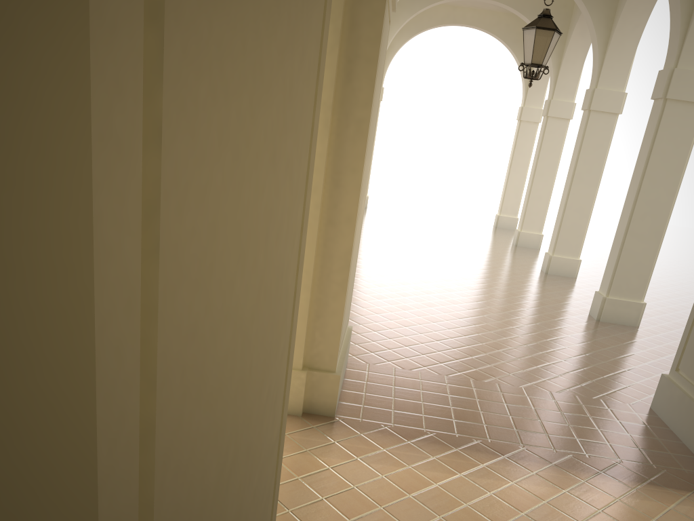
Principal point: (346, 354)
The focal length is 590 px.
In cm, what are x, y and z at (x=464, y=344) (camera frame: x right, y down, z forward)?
(159, -15, 805)

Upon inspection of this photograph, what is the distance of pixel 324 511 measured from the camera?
13.5 ft

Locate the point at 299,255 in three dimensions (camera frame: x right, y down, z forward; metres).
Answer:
(-0.15, -0.30, 1.81)

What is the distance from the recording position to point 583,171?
1305 centimetres

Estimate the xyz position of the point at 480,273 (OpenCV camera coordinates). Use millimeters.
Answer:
(2883, -1779, 12850)

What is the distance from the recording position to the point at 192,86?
0.68 meters

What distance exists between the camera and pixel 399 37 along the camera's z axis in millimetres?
19288

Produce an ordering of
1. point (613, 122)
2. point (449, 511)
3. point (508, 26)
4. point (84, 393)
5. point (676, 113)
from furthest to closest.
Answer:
point (508, 26) → point (613, 122) → point (676, 113) → point (449, 511) → point (84, 393)

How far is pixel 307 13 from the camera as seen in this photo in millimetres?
1313

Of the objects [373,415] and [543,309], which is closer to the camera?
[373,415]

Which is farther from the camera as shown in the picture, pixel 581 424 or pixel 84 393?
pixel 581 424

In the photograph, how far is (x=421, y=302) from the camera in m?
9.81

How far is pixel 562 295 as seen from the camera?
38.8ft

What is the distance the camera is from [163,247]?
67cm

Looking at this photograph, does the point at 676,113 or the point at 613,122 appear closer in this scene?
the point at 676,113

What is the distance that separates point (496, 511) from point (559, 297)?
8155mm

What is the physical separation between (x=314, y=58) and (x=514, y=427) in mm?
4863

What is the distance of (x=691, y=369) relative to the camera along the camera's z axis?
20.2 feet

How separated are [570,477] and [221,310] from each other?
15.5 ft

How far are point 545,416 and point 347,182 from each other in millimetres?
3182

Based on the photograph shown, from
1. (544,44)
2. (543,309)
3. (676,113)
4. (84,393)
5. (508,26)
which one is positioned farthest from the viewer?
(508,26)

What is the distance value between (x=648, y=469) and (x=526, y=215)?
42.9ft

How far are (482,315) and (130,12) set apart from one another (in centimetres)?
940
